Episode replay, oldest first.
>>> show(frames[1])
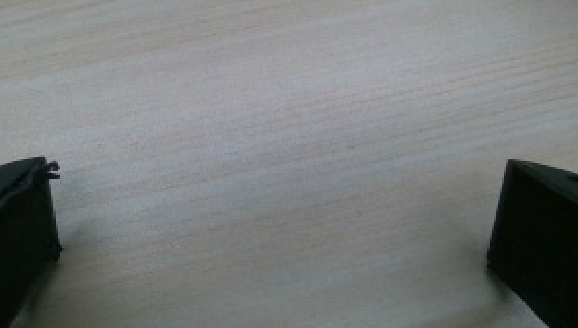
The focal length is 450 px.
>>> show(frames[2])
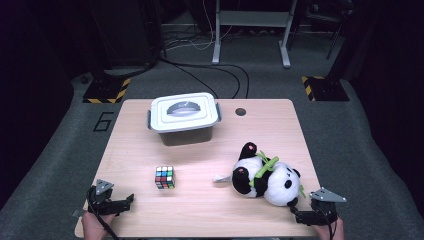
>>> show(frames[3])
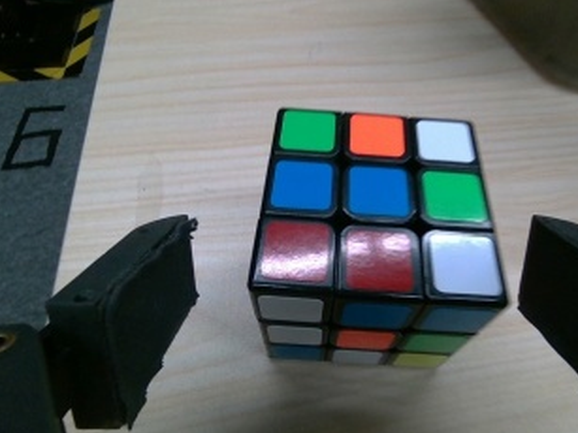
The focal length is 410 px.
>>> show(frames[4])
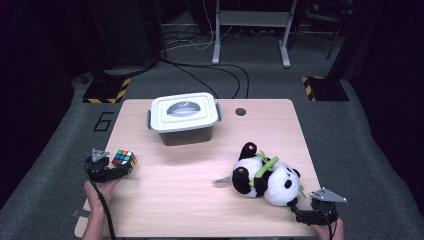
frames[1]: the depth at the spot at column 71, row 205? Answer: Approximately 96 millimetres
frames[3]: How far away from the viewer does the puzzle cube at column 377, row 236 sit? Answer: Approximately 93 millimetres
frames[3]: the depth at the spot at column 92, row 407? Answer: Approximately 69 millimetres
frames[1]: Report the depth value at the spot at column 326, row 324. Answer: Approximately 92 millimetres
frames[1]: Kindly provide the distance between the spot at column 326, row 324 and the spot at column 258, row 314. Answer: Approximately 14 millimetres
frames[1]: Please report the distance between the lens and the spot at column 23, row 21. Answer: Approximately 116 millimetres
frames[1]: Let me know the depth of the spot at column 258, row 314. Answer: Approximately 91 millimetres
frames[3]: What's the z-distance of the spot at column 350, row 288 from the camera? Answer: Approximately 87 millimetres
